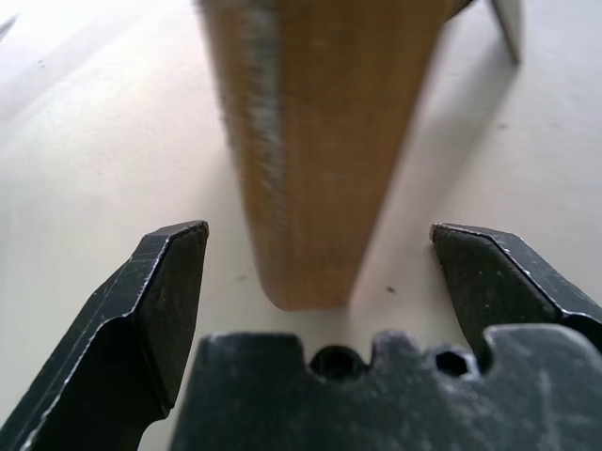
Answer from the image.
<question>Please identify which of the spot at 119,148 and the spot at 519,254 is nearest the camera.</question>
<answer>The spot at 519,254</answer>
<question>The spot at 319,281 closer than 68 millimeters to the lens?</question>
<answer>No</answer>
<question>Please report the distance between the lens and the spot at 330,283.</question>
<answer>~96 millimeters</answer>
